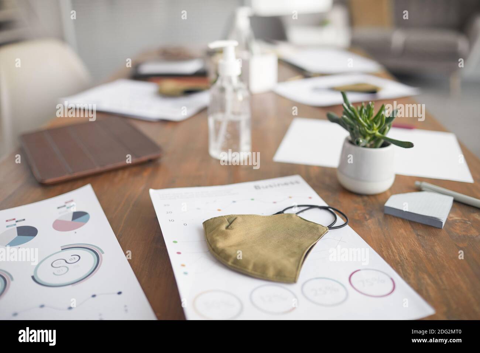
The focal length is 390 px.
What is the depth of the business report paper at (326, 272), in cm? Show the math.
Edge pixels: (181, 305), (431, 305)
Physical size: about 27.4 cm
Size in the image = 431 - 181 = 250 px
Depth = focal length * physical size / size in the image = 390 * 27.4 / 250 = 42.7 cm
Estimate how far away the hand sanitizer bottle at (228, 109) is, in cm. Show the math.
Edge pixels: (229, 40), (228, 163)
Physical size: about 25.3 cm
Size in the image = sqrt((229 - 228)^2 + (163 - 40)^2) = 123 px
Depth = focal length * physical size / size in the image = 390 * 25.3 / 123 = 80.2 cm
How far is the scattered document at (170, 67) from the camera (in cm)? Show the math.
Edge pixels: (136, 70), (205, 66)
Physical size: about 24.6 cm
Size in the image = sqrt((205 - 136)^2 + (70 - 66)^2) = 69 px
Depth = focal length * physical size / size in the image = 390 * 24.6 / 69 = 139.0 cm
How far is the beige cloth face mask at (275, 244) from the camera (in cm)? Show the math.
Edge pixels: (206, 244), (348, 224)
Physical size: about 17.7 cm
Size in the image = sqrt((348 - 206)^2 + (244 - 224)^2) = 143 px
Depth = focal length * physical size / size in the image = 390 * 17.7 / 143 = 48.3 cm
